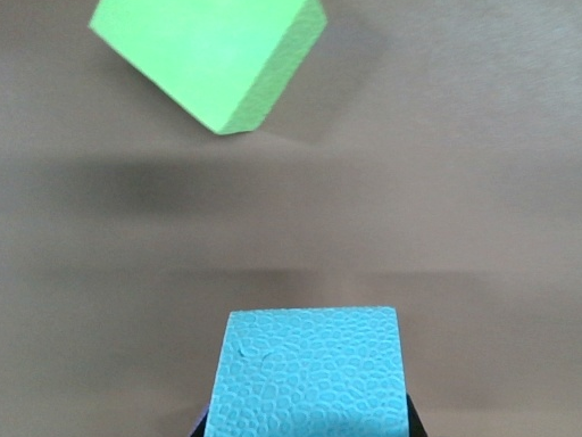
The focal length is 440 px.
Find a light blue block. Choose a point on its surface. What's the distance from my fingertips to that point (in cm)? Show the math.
Where the fingertips would meet: pixel (314, 411), depth ≈ 16.4 cm
Light blue block: pixel (307, 431), depth ≈ 11.4 cm
Ahead = object depth − fingertip depth = 11.4 − 16.4 = -5.0 cm
Right of the fingertips ≈ 0.1 cm
Down from the fingertips ≈ -1.3 cm
Straight-line distance = √(ahead² + right² + down²) = √((-5.0)² + 0.1² + (-1.3)²) = 5.2 cm
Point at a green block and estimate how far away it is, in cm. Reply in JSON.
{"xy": [221, 41], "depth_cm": 15.3}
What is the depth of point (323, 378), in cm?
12.7
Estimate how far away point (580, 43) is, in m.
0.200
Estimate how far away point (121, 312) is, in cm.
25.7
